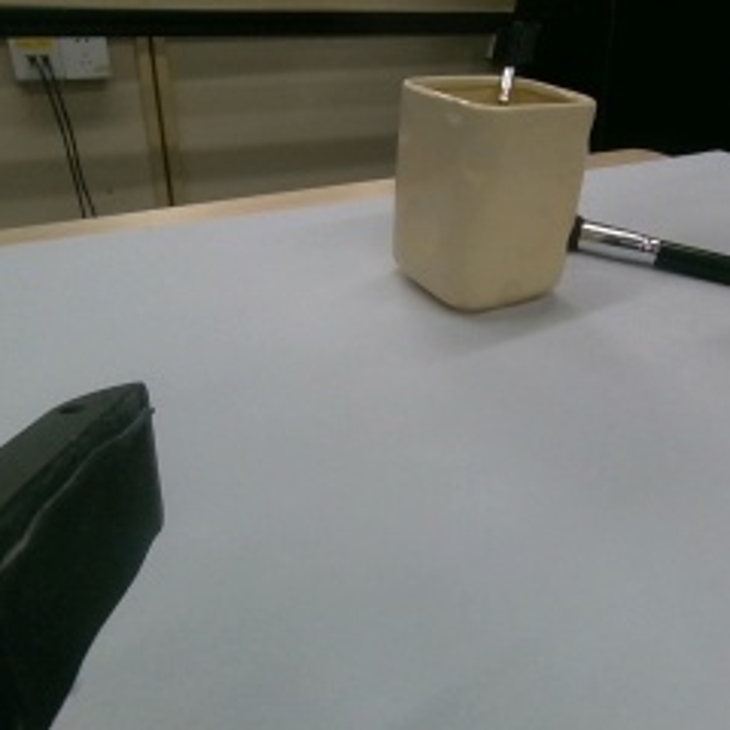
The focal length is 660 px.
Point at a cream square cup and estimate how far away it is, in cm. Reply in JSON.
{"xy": [491, 159], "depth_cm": 30.9}
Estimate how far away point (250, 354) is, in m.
0.316
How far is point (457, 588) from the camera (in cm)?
20.6
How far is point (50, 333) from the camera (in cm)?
32.2
